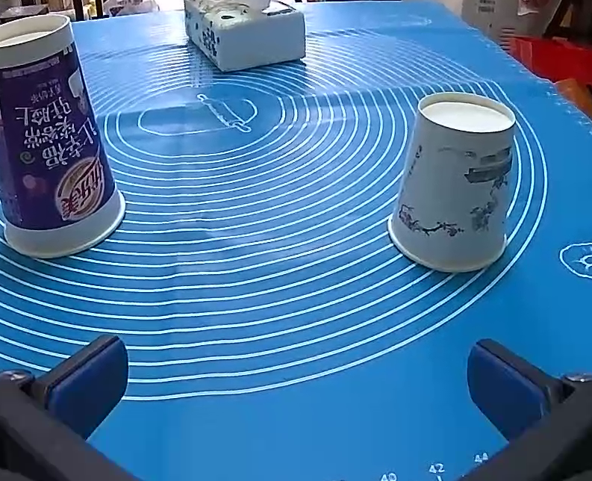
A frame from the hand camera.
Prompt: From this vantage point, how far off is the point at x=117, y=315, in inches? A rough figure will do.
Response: Maybe 10 in.

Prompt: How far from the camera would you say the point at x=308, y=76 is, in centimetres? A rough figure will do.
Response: The point at x=308, y=76 sits about 49 cm away.

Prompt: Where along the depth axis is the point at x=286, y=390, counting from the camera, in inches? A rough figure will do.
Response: It's roughly 9 in from the lens.

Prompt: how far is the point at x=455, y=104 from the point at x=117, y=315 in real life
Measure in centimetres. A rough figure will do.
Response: It's about 20 cm.

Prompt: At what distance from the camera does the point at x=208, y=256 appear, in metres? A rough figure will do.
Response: 0.30 m.

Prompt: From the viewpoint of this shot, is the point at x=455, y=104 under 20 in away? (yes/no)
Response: Yes.

